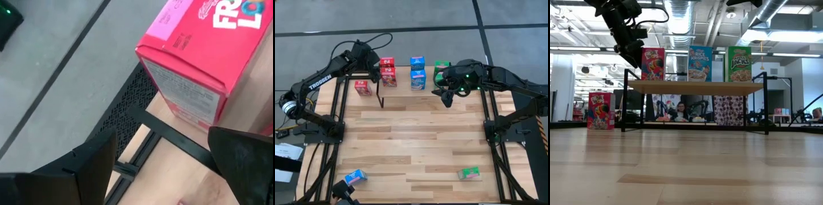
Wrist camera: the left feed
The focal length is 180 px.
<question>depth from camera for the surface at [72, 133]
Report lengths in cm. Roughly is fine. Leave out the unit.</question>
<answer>144</answer>
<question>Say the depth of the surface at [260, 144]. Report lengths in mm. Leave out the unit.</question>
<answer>68</answer>
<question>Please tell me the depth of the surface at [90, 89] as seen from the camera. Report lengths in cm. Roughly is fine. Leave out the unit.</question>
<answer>151</answer>
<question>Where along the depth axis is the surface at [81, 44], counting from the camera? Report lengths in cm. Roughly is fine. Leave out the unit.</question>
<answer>170</answer>
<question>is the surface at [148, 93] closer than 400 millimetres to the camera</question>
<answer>no</answer>
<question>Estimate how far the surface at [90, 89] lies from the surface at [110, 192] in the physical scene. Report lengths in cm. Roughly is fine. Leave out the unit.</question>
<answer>126</answer>
